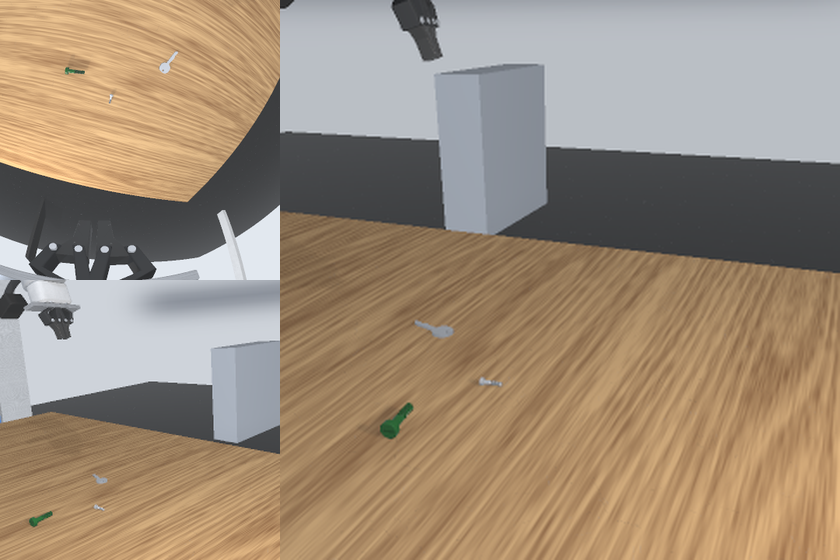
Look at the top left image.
pixel (x=67, y=82) camera distance: 31.0 centimeters
pixel (x=260, y=41) z distance from camera: 29.2 centimeters
sensor-to-bolt seen at (x=73, y=71) distance: 28.9 centimeters
farther one between pixel (x=74, y=15) and the key seen at (x=166, y=65): the key seen at (x=166, y=65)
farther item, pixel (x=49, y=153) vs pixel (x=120, y=217): pixel (x=120, y=217)
depth reading for pixel (x=61, y=50): 26.8 centimeters
pixel (x=25, y=35) z-depth: 23.0 centimeters
distance between the key seen at (x=166, y=65) and the bolt seen at (x=73, y=71): 18.8 centimeters
